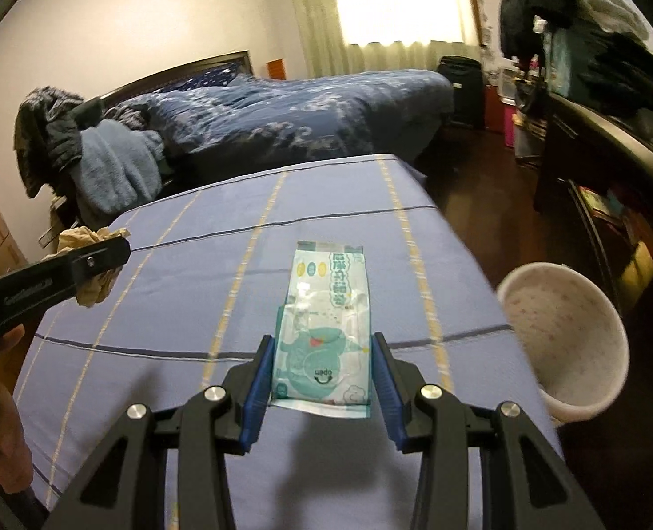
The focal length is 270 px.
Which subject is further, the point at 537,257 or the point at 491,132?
the point at 491,132

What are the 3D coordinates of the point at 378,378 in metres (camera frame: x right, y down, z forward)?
(0.020, 0.042, 0.095)

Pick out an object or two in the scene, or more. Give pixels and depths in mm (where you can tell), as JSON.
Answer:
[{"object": "white speckled trash bin", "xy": [563, 341]}, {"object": "cloth", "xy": [168, 310], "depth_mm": 222}]

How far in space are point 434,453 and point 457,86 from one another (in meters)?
2.775

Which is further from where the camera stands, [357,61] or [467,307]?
[357,61]

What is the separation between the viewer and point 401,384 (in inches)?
3.08

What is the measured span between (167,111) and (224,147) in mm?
341

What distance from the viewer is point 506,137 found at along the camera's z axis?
1.779 meters

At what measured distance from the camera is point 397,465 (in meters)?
0.110

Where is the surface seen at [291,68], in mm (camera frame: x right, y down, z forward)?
(-437, -2512, 2810)

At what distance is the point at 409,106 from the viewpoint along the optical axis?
0.830m

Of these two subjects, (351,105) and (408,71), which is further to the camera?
(408,71)

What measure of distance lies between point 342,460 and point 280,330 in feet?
0.261

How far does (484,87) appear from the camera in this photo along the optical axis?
1.863 m

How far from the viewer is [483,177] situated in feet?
4.646

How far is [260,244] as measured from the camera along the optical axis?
276mm

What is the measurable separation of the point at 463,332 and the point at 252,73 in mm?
3349

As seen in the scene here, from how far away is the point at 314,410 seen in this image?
9.7cm
